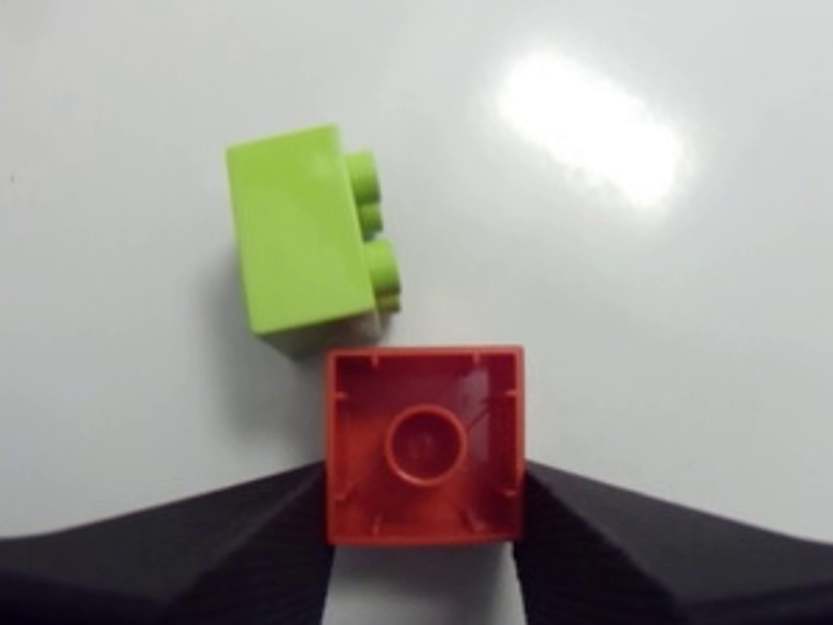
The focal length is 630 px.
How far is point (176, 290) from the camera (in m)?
0.123
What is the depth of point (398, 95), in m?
0.133
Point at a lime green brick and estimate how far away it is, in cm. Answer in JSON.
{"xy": [304, 231], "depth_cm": 9.4}
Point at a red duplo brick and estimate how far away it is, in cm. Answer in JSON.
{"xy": [426, 443], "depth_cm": 10.0}
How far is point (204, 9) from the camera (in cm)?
13.6
